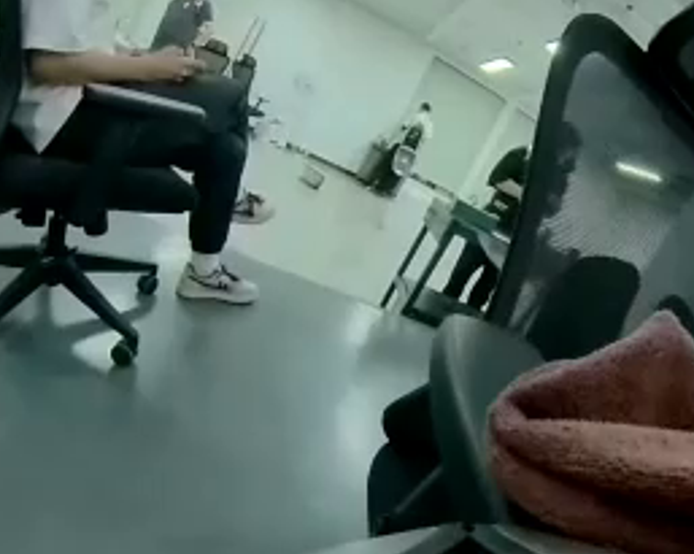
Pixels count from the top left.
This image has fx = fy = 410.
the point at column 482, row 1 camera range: 3.7 m.
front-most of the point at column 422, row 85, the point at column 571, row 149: The point at column 571, row 149.
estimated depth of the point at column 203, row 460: 0.9 m.
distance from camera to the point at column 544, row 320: 0.4 m.
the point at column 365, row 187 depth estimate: 6.2 m.
